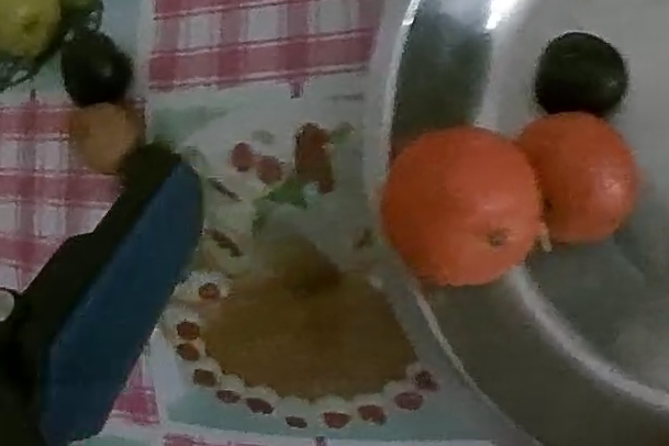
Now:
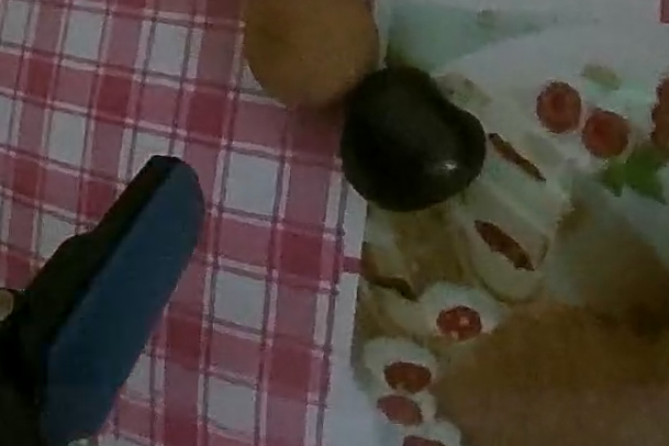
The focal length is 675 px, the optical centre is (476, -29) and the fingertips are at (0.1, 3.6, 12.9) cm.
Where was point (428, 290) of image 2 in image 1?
[191, 275]
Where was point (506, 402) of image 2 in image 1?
[242, 343]
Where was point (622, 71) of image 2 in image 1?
[274, 131]
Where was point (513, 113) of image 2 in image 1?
[220, 165]
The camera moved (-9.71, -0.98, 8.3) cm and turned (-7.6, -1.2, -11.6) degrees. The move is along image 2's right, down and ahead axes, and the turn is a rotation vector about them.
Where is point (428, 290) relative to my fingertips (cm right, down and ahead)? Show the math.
Same point in image 1: (191, 275)
Lens distortion: too large to triangulate
Depth ≈ 12.4 cm
Right of the camera ≈ -1.0 cm
Down from the camera ≈ 6.4 cm
From the fingertips = (right, down, depth) − fingertips = (-1.0, 6.4, 12.4) − (0.1, 3.6, 12.9) = (-1.1, 2.8, -0.5) cm
Between the fingers? no
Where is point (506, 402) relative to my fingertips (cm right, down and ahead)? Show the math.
Same point in image 1: (242, 343)
Lens distortion: too large to triangulate
Depth ≈ 11.6 cm
Right of the camera ≈ 0.6 cm
Down from the camera ≈ 8.7 cm
From the fingertips = (right, down, depth) − fingertips = (0.6, 8.7, 11.6) − (0.1, 3.6, 12.9) = (0.5, 5.1, -1.3) cm
Between the fingers? no
